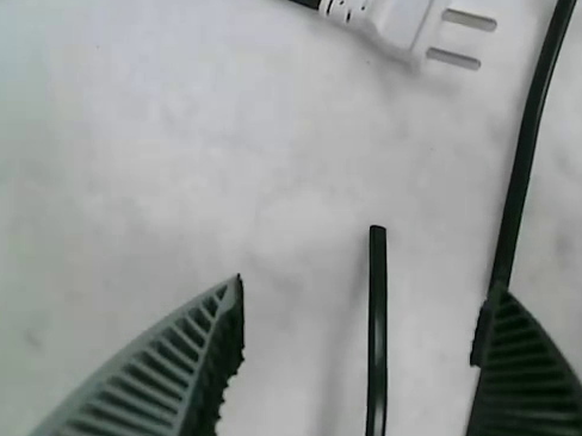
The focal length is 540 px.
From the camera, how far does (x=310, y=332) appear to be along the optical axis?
166mm

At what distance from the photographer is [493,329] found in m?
0.110

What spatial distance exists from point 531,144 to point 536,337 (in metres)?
0.071

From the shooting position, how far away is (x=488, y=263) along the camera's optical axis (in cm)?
16.0

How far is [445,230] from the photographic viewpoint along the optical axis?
0.536 ft

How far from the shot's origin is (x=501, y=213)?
161 millimetres

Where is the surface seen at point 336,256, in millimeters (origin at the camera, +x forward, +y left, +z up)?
(168, -14, -12)

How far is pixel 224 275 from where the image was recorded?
6.83 inches

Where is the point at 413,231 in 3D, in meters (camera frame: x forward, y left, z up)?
(0.165, -0.037, -0.004)

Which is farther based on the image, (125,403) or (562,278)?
(562,278)

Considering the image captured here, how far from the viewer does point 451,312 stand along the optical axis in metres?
0.160

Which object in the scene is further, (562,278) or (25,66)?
(25,66)

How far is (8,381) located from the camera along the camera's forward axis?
182 millimetres

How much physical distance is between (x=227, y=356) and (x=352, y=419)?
0.222ft

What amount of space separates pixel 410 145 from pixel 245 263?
0.064 meters

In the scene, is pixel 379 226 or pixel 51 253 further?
pixel 51 253

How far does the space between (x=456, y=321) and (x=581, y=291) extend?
35 millimetres
